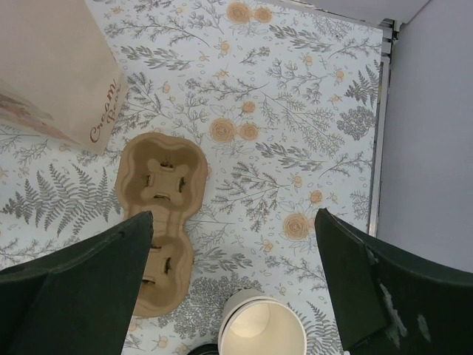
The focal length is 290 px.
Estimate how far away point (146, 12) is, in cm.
45.4
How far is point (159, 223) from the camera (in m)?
0.344
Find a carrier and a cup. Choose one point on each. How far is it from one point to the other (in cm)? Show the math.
Carrier: pixel (159, 214), depth ~ 34.7 cm
Cup: pixel (261, 329), depth ~ 37.1 cm
Gap across the image ~ 19.6 cm
Depth gap = 37.1 - 34.7 = 2.4 cm
Distance = sqrt(gap across the image**2 + depth gap**2) = sqrt(19.6**2 + 2.4**2) = 19.7 cm
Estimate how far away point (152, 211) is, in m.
0.346
